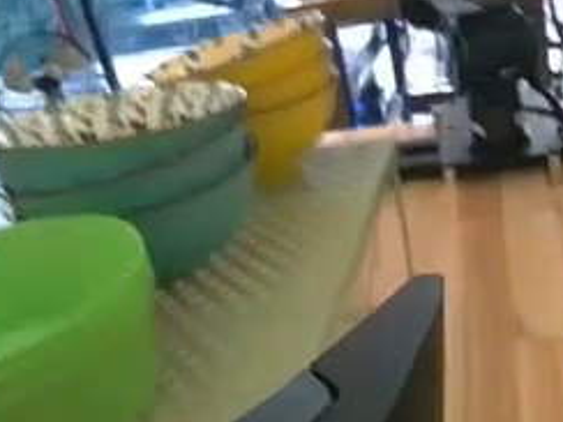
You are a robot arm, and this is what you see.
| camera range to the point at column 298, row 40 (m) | 0.446 |
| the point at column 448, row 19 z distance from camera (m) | 0.700 |
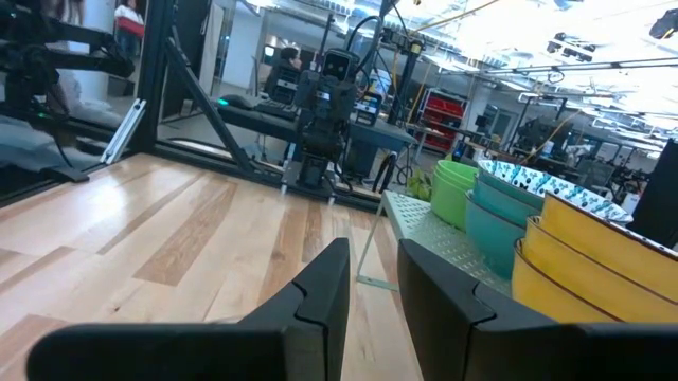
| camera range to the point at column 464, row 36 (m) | 4.584 |
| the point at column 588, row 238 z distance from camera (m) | 0.158 |
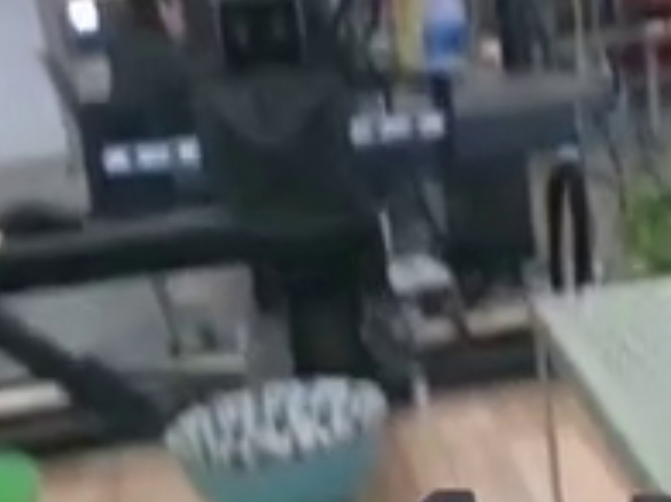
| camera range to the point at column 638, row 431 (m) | 0.291 |
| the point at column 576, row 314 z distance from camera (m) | 0.415 |
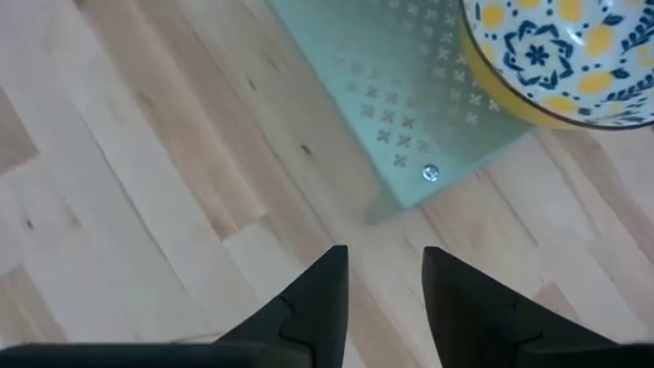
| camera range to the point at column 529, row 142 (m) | 0.355 |
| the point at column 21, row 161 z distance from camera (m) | 0.339 |
